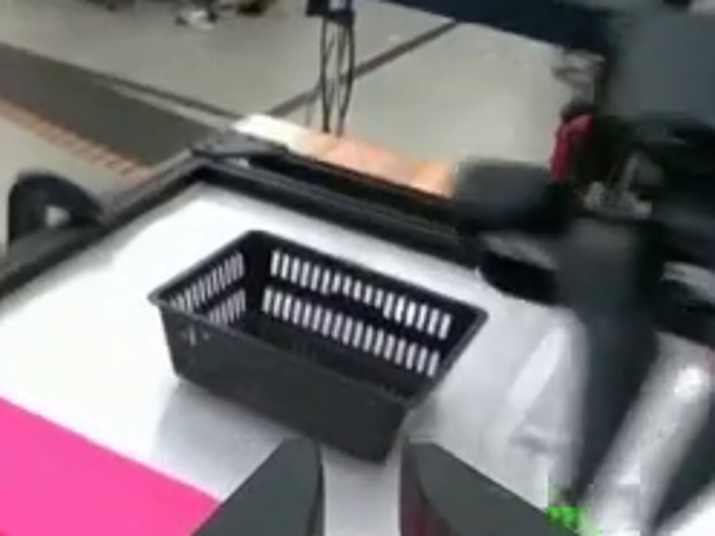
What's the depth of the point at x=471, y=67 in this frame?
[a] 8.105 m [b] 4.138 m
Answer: [b] 4.138 m
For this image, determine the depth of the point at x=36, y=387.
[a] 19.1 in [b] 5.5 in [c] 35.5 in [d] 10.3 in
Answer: [a] 19.1 in
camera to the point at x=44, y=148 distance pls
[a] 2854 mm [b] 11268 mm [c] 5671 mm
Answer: [a] 2854 mm
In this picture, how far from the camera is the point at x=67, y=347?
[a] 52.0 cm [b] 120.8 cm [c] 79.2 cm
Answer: [a] 52.0 cm
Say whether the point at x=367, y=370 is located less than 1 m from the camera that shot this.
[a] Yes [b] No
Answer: [a] Yes
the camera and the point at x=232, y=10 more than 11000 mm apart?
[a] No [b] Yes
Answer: [a] No
